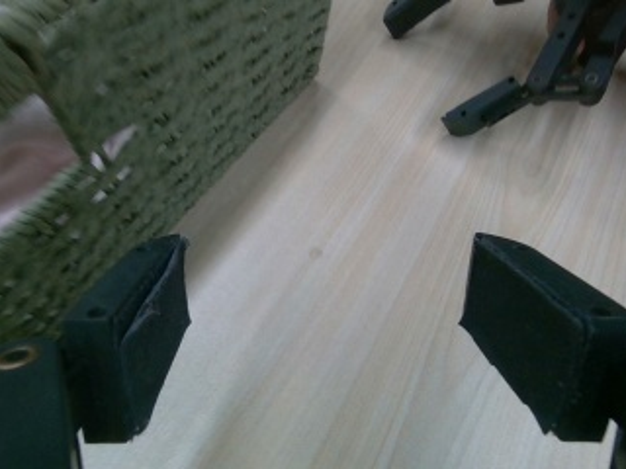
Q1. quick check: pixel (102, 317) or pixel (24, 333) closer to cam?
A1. Pixel (102, 317)

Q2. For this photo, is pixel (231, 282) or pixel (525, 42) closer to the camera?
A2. Pixel (231, 282)

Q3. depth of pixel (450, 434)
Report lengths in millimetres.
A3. 178 mm

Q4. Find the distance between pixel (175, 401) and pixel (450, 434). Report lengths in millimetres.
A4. 113 mm

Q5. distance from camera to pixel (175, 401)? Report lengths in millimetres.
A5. 163 mm

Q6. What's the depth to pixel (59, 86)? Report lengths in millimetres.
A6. 96 mm

